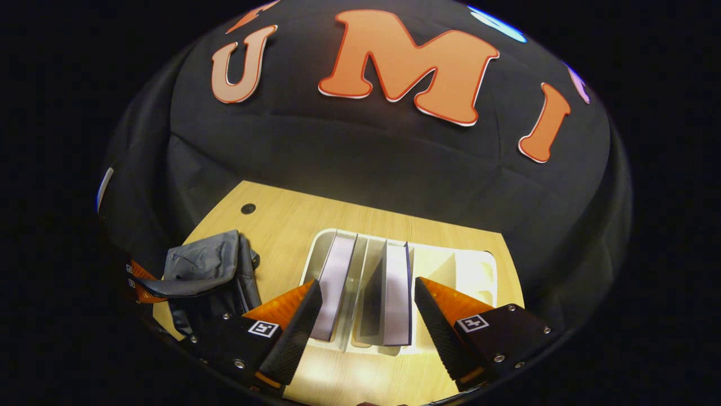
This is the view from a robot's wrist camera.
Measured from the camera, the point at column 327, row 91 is 33.2 cm away.
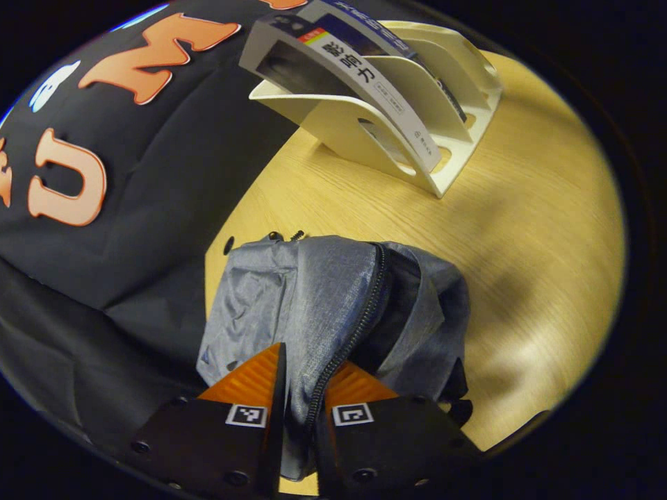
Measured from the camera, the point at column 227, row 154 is 49.4 cm away.
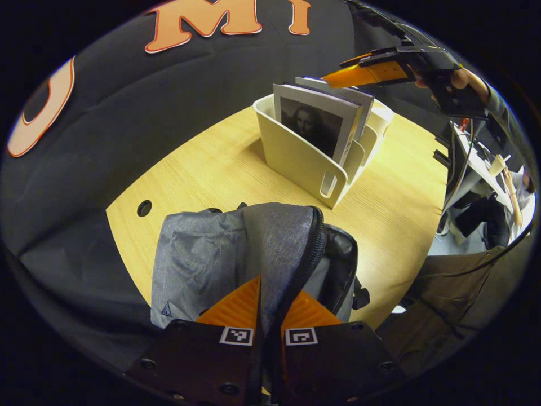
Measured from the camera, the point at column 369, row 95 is 22.8 cm away.
